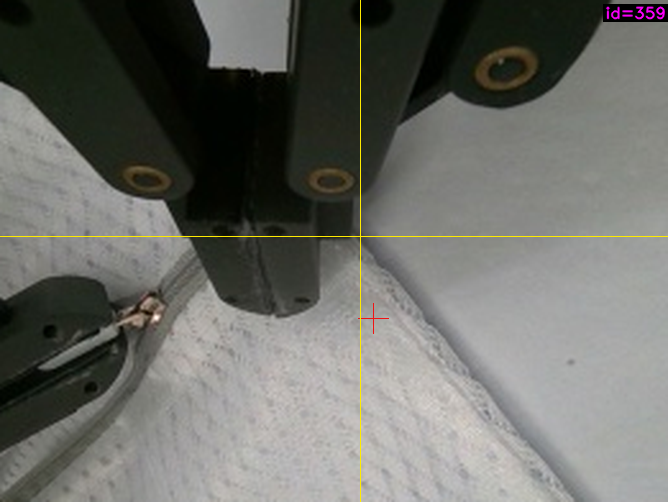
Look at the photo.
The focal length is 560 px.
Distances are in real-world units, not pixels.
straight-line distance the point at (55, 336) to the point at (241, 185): 0.060 metres
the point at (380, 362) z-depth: 0.108 metres
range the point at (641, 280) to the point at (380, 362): 0.048 metres
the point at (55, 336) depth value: 0.109 metres
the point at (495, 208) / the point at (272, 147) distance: 0.040 metres
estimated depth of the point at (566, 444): 0.095 metres
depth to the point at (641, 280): 0.085 metres
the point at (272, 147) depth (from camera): 0.077 metres
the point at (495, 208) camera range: 0.094 metres
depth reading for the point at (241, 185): 0.076 metres
